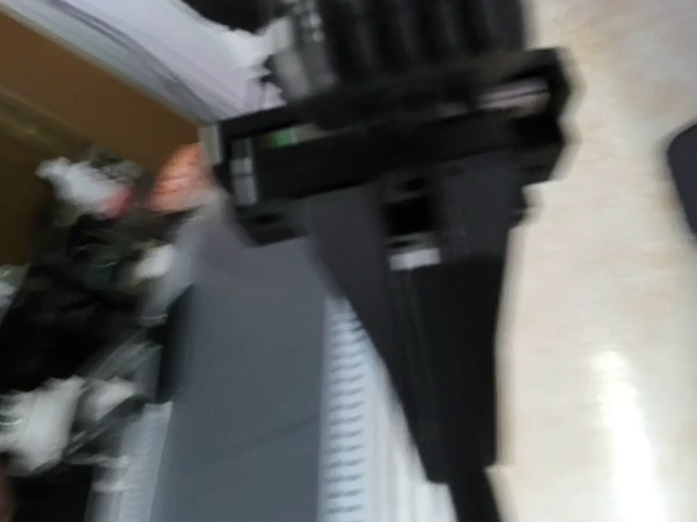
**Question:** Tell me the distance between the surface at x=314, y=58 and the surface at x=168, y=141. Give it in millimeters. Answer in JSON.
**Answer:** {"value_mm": 1689}

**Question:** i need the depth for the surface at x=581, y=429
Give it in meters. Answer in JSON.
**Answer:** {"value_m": 0.287}

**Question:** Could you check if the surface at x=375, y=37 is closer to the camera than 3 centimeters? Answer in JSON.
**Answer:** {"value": false}

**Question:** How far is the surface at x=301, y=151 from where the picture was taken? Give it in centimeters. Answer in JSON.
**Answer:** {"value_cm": 14.6}

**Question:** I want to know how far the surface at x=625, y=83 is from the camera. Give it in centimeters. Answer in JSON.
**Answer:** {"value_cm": 35.7}

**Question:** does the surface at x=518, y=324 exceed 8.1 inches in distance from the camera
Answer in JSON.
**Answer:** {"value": true}

